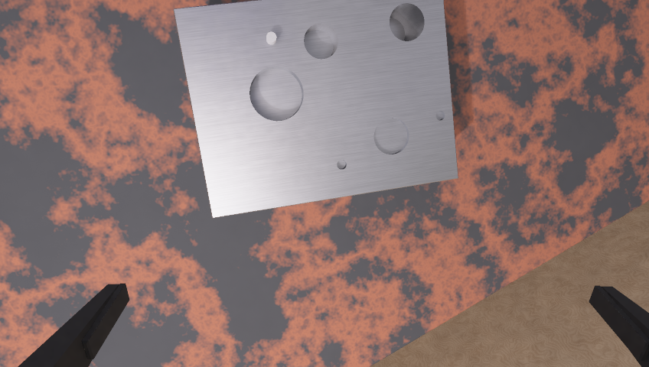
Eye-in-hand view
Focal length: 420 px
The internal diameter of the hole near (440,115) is 0.6 centimeters.
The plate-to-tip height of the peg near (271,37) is 0.9 centimeters.
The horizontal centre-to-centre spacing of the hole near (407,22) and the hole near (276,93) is 9.6 centimeters.
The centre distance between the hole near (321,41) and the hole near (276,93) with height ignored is 4.4 centimeters.
